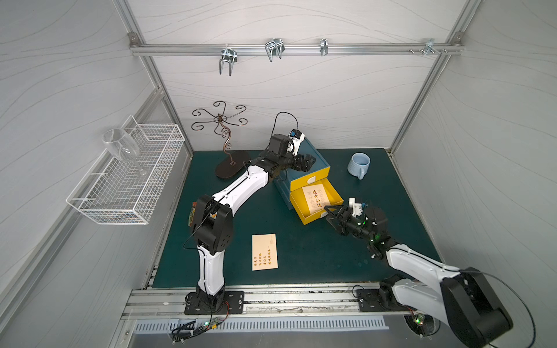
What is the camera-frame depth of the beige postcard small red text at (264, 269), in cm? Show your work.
Edge pixels: (252, 271), (277, 267)
True size: about 9.8 cm
Size in pixels = sqrt((277 - 252)^2 + (271 - 267)^2) = 25 px
Focal length: about 210 px
Distance = focal length * true size / size in pixels = 210 * 9.8 / 25 = 82.3 cm
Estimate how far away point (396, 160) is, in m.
1.267
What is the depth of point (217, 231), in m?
0.502
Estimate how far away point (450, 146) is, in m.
0.849
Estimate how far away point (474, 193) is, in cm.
74.8
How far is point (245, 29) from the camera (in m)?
0.790
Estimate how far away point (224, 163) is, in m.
1.152
